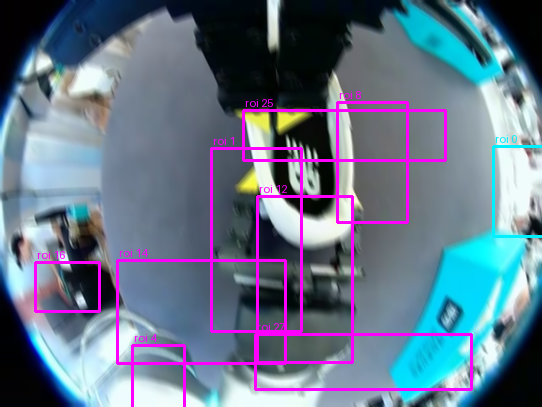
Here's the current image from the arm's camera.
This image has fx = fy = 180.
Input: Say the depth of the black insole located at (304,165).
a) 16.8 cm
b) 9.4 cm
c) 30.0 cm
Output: a)
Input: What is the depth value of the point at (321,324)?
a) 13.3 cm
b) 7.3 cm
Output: b)
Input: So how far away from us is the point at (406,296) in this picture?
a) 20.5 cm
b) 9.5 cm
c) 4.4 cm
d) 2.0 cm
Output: a)
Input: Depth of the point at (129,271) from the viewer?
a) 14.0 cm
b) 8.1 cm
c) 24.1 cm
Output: c)
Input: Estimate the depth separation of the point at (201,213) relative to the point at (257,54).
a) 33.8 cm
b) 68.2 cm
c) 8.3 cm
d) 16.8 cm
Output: d)
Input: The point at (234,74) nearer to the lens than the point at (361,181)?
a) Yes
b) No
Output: a)
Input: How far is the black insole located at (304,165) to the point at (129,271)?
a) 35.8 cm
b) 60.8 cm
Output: a)
